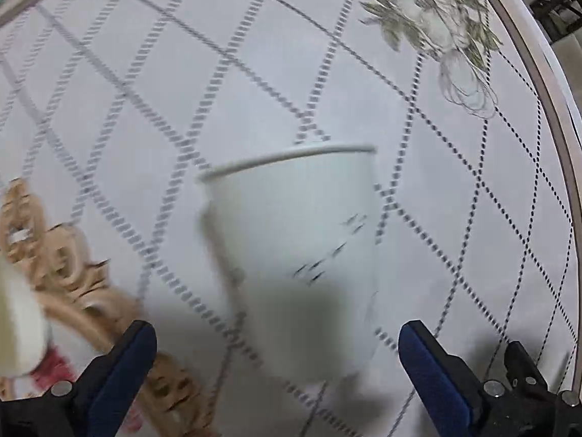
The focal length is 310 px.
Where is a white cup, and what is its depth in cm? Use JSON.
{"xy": [294, 217], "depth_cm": 10.0}
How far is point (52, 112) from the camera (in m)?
0.163
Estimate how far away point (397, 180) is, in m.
0.165
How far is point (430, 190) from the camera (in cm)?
16.5
